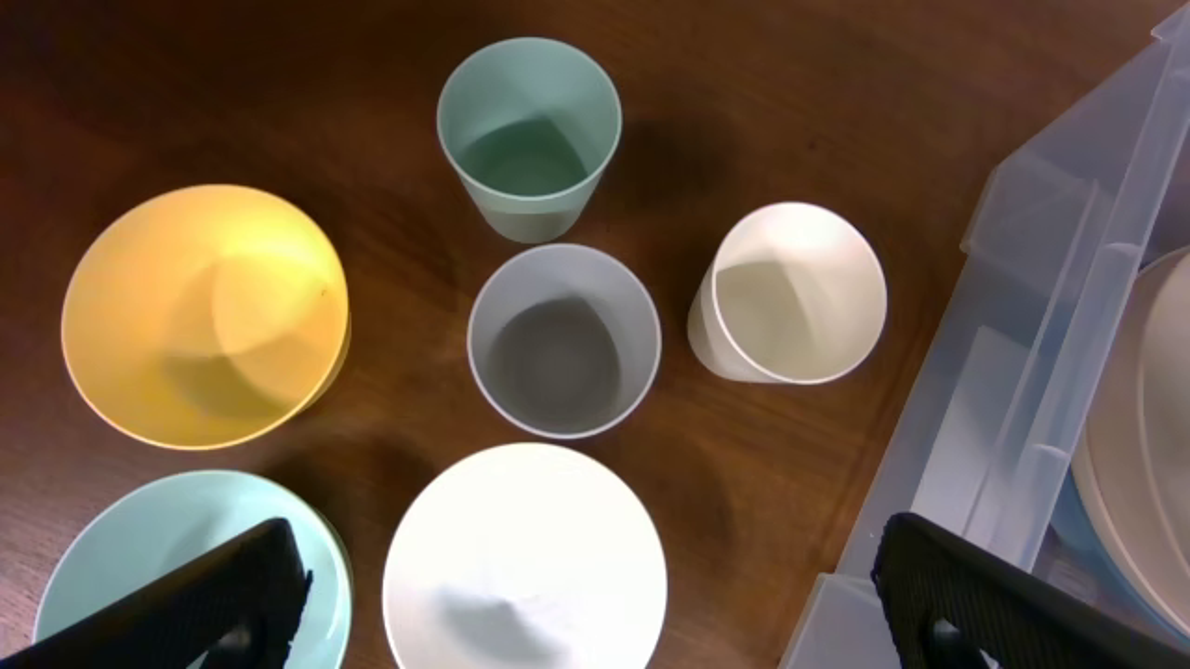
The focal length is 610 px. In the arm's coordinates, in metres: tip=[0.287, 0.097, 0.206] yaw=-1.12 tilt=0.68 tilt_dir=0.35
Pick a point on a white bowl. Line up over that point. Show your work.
White bowl: at (525, 565)
Where the gripper would land: (558, 497)
Offset right in the image ≈ -0.015 m
Offset up in the image ≈ -0.034 m
Image right, in the arm's axes = (cos(yaw), sin(yaw)) = (cos(-1.12), sin(-1.12)) = (0.436, -0.900)
Image up, in the arm's axes = (-sin(yaw), cos(yaw)) = (0.900, 0.436)
Move = offset right * image right + offset up * image up = -0.015 * (0.436, -0.900) + (-0.034) * (0.900, 0.436) = (-0.037, -0.001) m
Target = tip + move = (0.287, 0.097) + (-0.037, -0.001) = (0.250, 0.096) m
Length of the move = sqrt((-0.037)^2 + (-0.001)^2) = 0.037 m
Lined up before moving (within 0.02 m)? 0.037 >= 0.02, so no
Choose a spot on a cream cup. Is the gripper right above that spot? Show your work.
Cream cup: at (791, 294)
Where the gripper would land: (558, 497)
Offset right in the image ≈ 0.120 m
Offset up in the image ≈ 0.104 m
Image right, in the arm's axes = (cos(yaw), sin(yaw)) = (cos(-1.12), sin(-1.12)) = (0.436, -0.900)
Image up, in the arm's axes = (-sin(yaw), cos(yaw)) = (0.900, 0.436)
Move = offset right * image right + offset up * image up = 0.120 * (0.436, -0.900) + 0.104 * (0.900, 0.436) = (0.146, -0.063) m
Target = tip + move = (0.287, 0.097) + (0.146, -0.063) = (0.433, 0.034) m
Length of the move = sqrt(0.146^2 + (-0.063)^2) = 0.159 m
Lined up (within 0.02 m)? 0.159 >= 0.02, so no
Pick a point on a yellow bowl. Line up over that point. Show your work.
Yellow bowl: at (207, 316)
Where the gripper would land: (558, 497)
Offset right in the image ≈ -0.179 m
Offset up in the image ≈ 0.087 m
Image right, in the arm's axes = (cos(yaw), sin(yaw)) = (cos(-1.12), sin(-1.12)) = (0.436, -0.900)
Image up, in the arm's axes = (-sin(yaw), cos(yaw)) = (0.900, 0.436)
Move = offset right * image right + offset up * image up = -0.179 * (0.436, -0.900) + 0.087 * (0.900, 0.436) = (0.000, 0.199) m
Target = tip + move = (0.287, 0.097) + (0.000, 0.199) = (0.287, 0.296) m
Length of the move = sqrt(0.000^2 + 0.199^2) = 0.199 m
Lined up before moving (within 0.02 m)? 0.199 >= 0.02, so no
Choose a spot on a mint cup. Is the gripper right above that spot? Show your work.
Mint cup: at (530, 138)
Where the gripper would land: (558, 497)
Offset right in the image ≈ -0.019 m
Offset up in the image ≈ 0.186 m
Image right, in the arm's axes = (cos(yaw), sin(yaw)) = (cos(-1.12), sin(-1.12)) = (0.436, -0.900)
Image up, in the arm's axes = (-sin(yaw), cos(yaw)) = (0.900, 0.436)
Move = offset right * image right + offset up * image up = -0.019 * (0.436, -0.900) + 0.186 * (0.900, 0.436) = (0.159, 0.098) m
Target = tip + move = (0.287, 0.097) + (0.159, 0.098) = (0.446, 0.195) m
Length of the move = sqrt(0.159^2 + 0.098^2) = 0.187 m
Lined up (within 0.02 m)? 0.187 >= 0.02, so no
